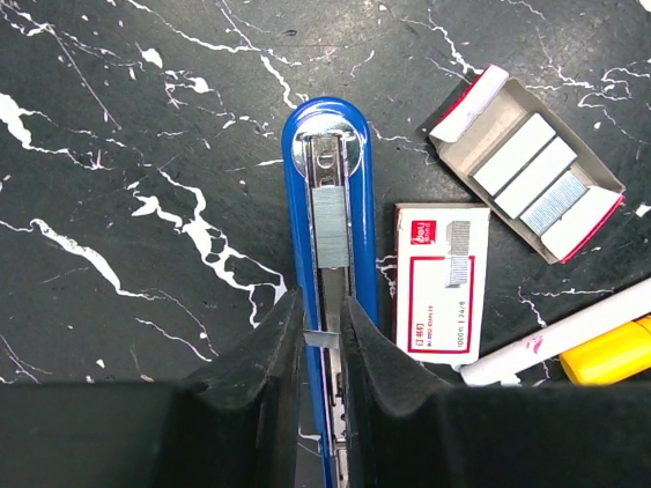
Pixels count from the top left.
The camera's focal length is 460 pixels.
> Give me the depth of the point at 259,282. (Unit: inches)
8.1 inches.
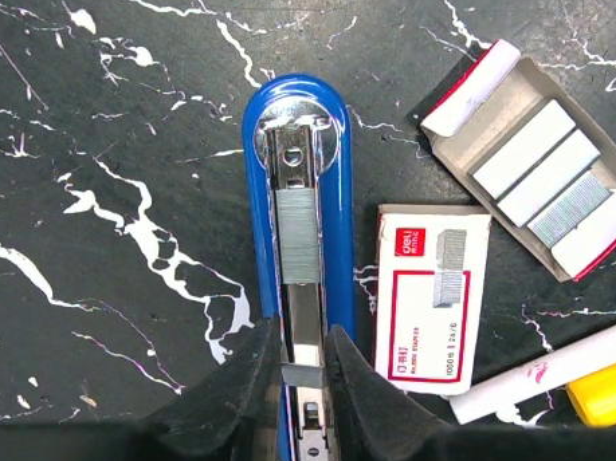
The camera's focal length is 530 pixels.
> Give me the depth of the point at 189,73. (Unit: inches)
7.2 inches.
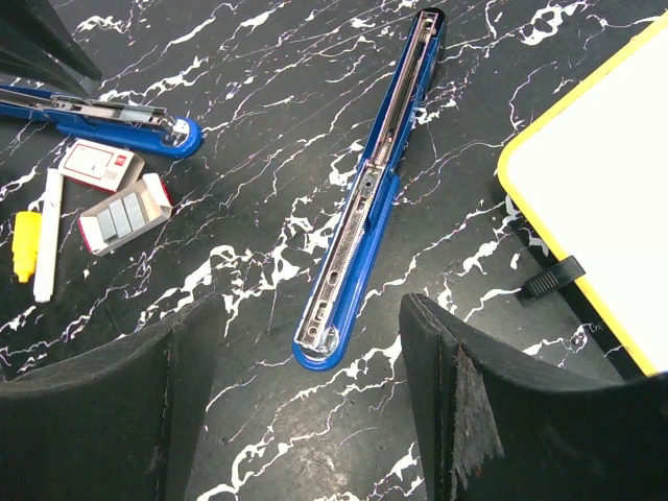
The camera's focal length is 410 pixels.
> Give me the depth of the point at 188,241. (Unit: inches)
13.1 inches.
